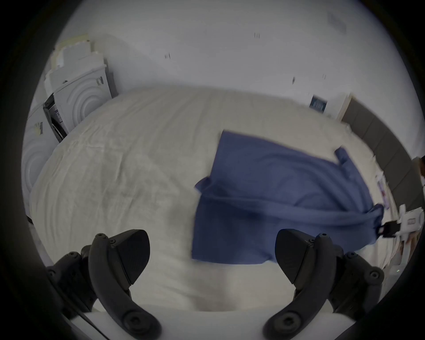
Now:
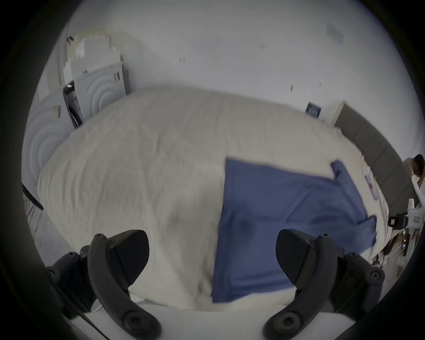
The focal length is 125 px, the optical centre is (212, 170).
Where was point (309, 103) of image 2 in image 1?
[314, 97]
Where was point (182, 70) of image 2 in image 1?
[168, 67]
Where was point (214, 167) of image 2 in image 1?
[186, 206]
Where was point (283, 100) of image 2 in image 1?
[284, 94]
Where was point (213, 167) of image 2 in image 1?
[185, 206]
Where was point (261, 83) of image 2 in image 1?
[258, 75]
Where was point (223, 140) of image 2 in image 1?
[204, 157]
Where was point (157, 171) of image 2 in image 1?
[116, 210]
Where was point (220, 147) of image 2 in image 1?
[198, 170]
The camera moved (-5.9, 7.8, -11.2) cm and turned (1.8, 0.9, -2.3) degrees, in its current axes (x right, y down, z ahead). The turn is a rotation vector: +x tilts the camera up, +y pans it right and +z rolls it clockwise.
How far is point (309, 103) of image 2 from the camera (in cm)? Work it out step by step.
Same point in image 1: (314, 97)
Lens distortion: too large to triangulate
Depth ≈ 85.1 cm
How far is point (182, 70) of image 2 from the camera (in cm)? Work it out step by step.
Same point in image 1: (168, 67)
Lens distortion: too large to triangulate
Depth ≈ 86.3 cm
